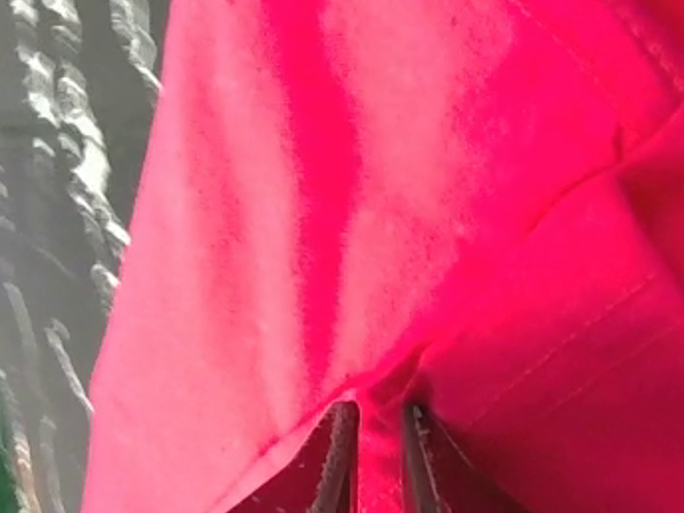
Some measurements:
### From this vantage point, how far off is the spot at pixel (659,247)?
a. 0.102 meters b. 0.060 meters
a

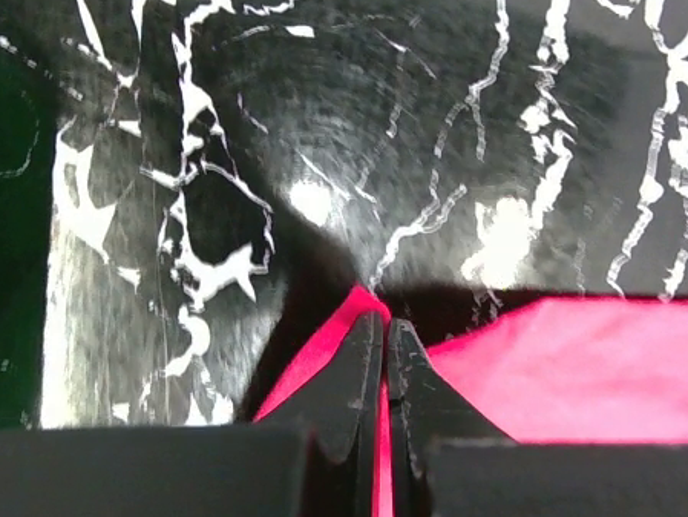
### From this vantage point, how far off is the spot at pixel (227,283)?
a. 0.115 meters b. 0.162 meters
b

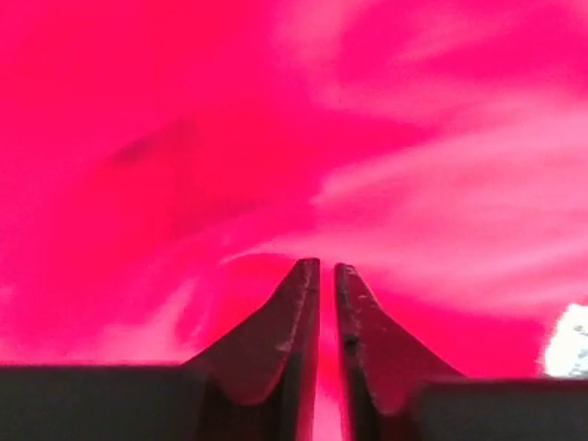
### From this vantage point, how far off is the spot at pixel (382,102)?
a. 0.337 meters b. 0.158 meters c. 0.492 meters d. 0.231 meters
b

